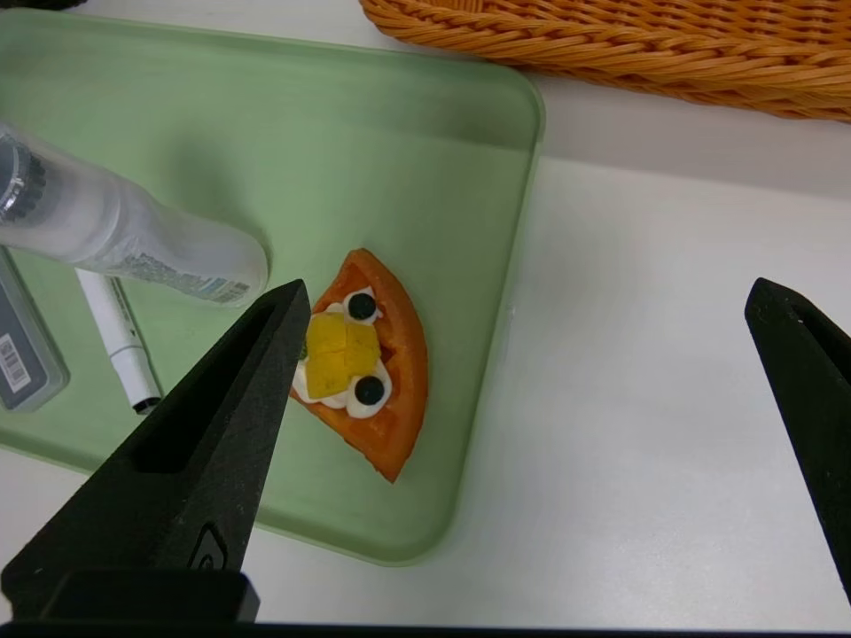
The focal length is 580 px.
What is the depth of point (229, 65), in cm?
35.4
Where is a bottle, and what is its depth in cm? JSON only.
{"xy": [16, 193], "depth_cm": 18.3}
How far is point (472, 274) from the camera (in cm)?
31.0
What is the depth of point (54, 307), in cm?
34.9
